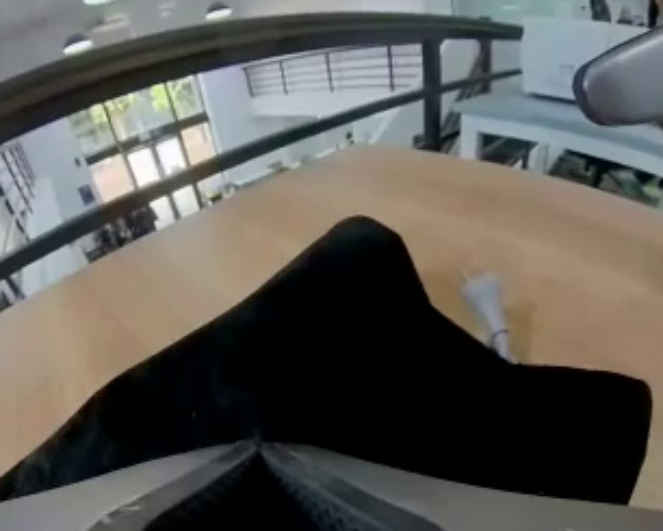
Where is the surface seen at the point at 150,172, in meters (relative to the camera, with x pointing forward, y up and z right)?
(5.688, 1.908, -3.477)

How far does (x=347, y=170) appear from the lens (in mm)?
516

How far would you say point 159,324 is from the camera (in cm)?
25.0

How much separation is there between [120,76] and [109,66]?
2.2cm

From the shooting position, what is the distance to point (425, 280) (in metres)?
0.28

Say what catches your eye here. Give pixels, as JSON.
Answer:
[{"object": "black fabric", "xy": [371, 358]}]

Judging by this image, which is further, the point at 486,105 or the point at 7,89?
the point at 486,105

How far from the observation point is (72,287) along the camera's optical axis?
30.5cm

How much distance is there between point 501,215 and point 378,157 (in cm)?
25.8

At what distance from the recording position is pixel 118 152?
510.6 cm

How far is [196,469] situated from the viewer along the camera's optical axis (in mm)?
76

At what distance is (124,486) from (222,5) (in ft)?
23.33

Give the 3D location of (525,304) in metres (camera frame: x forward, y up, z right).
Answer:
(0.247, -0.028, 0.151)

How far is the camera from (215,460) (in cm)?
8.3

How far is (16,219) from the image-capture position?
73.03 inches

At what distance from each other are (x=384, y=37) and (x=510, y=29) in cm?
103.4

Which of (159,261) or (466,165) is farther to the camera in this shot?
(466,165)

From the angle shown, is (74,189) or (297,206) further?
(74,189)
